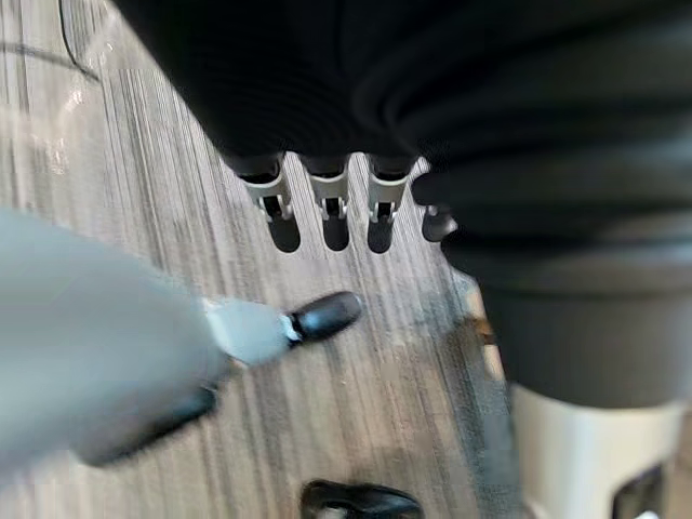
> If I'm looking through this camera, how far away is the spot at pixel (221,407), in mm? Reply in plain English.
Maybe 544 mm.
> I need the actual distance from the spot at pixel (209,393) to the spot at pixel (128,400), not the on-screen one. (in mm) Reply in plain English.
Approximately 103 mm.
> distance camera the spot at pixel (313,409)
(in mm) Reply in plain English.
It's about 536 mm away.
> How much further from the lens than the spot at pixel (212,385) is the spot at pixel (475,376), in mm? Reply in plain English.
Estimated 255 mm.
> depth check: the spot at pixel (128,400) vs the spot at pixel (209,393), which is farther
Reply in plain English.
I think the spot at pixel (209,393).
